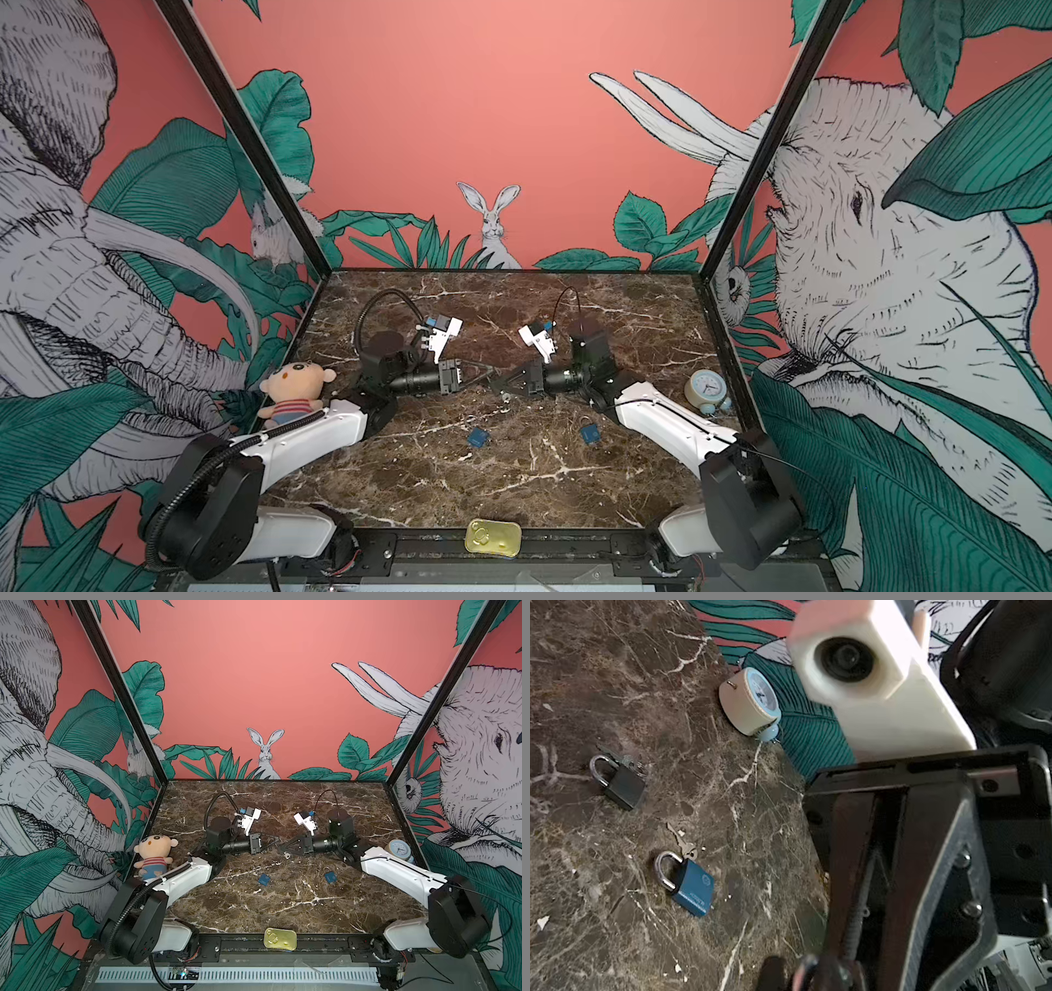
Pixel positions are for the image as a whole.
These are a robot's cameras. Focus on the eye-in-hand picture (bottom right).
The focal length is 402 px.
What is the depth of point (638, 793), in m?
0.36
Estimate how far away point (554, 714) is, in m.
0.34
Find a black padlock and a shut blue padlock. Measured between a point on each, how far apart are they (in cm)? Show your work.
Black padlock: pixel (621, 782), depth: about 34.9 cm
Shut blue padlock: pixel (689, 885), depth: about 35.6 cm
Offset across the image: about 10.3 cm
Depth offset = 35.6 - 34.9 = 0.7 cm
Distance = sqrt(offset across the image^2 + depth offset^2) = sqrt(10.3^2 + 0.7^2) = 10.3 cm
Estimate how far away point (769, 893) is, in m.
0.47
